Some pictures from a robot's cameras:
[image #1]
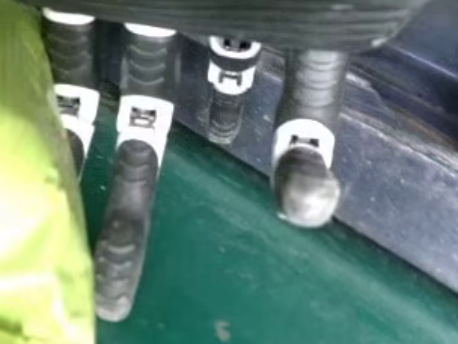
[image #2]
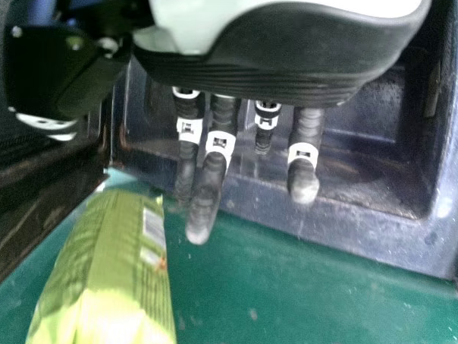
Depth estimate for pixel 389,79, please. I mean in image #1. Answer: About 20.8 inches
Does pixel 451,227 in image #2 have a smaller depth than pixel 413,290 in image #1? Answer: Yes
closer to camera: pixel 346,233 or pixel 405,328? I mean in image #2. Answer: Pixel 405,328
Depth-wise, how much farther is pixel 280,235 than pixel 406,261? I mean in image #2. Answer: About 2.7 inches
